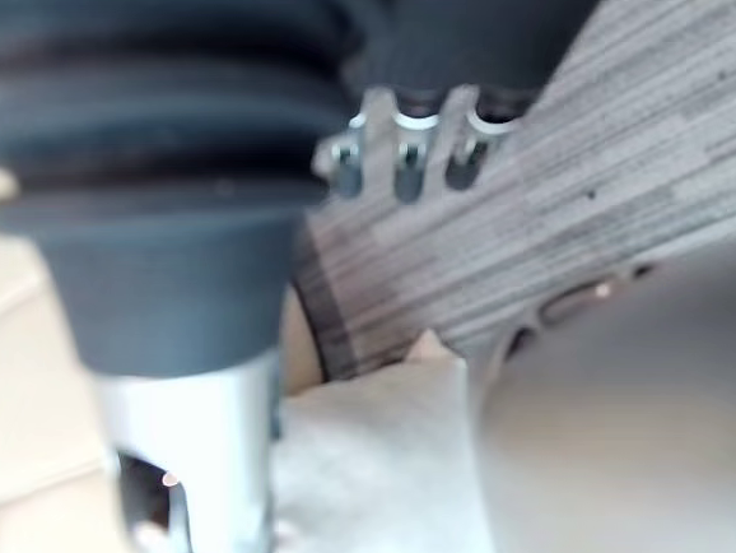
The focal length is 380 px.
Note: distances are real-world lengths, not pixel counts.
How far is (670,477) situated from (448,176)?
0.13 meters

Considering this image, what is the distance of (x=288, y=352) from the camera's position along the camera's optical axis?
548 millimetres

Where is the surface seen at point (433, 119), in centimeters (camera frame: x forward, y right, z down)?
(12.1, 2.0, -4.9)

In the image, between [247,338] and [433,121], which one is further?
[433,121]

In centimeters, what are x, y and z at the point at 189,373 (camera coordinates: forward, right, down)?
(6.1, -2.9, 1.6)

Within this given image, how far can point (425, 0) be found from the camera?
0.06 meters

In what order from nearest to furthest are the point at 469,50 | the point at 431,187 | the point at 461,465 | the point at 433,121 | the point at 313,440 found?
the point at 469,50
the point at 433,121
the point at 313,440
the point at 461,465
the point at 431,187

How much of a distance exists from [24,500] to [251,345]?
0.53m

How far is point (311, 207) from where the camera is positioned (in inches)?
2.45

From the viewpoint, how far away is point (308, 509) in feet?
1.01

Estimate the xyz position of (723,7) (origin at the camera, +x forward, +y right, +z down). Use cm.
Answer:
(44.3, 40.7, -30.8)

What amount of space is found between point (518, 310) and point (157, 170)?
1.780ft

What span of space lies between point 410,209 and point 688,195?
1.108 feet

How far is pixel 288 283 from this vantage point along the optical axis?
70 mm

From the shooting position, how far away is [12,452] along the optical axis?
1.307 feet

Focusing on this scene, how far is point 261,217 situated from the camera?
0.177 feet

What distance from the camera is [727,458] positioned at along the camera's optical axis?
4.81 inches

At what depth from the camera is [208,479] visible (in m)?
0.08

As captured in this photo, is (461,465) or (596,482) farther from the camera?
(461,465)

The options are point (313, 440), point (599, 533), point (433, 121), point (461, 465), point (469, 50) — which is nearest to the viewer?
point (469, 50)

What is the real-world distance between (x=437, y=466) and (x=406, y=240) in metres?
0.33

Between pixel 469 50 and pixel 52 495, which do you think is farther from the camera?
pixel 52 495

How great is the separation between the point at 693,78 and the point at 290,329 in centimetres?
59.9
